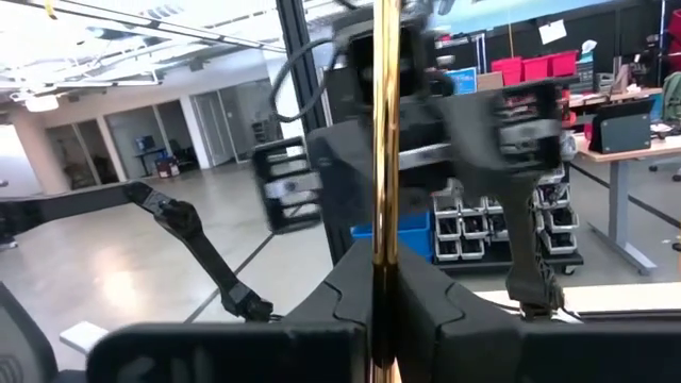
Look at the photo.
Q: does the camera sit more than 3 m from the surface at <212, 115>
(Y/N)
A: Y
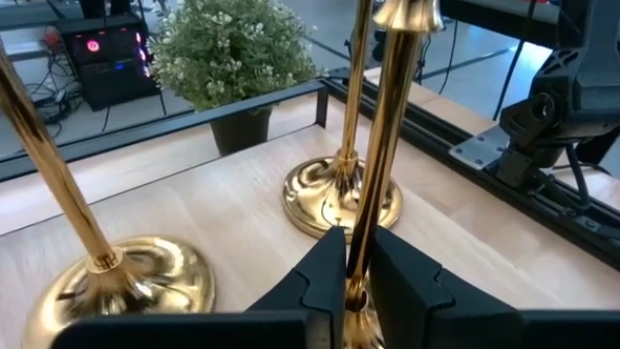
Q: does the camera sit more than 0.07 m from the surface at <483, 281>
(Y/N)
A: Y
